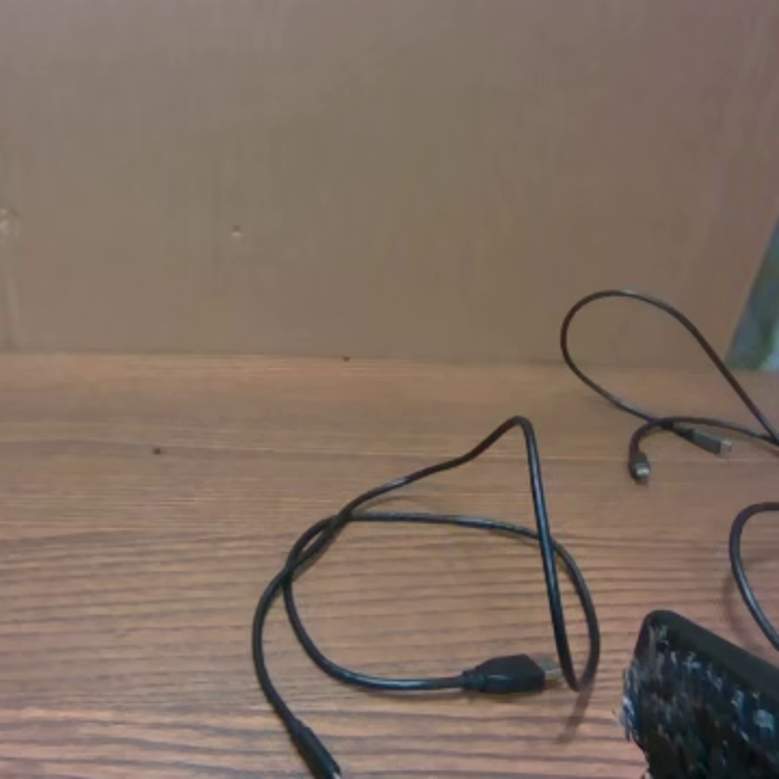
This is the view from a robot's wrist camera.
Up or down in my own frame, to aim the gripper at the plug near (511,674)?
down

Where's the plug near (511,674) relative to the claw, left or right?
right

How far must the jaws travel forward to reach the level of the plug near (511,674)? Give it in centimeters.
15.9

